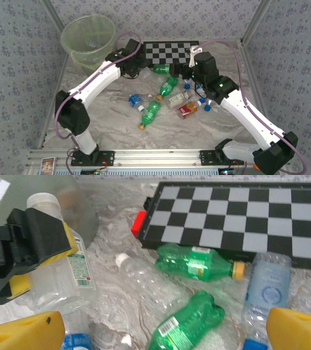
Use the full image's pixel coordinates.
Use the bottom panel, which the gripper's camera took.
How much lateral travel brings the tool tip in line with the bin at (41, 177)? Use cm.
left: 21.9
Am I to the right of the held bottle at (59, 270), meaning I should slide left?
yes
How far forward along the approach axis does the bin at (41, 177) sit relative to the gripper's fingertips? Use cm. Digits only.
31.4
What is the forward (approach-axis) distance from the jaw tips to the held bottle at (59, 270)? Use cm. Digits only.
12.3
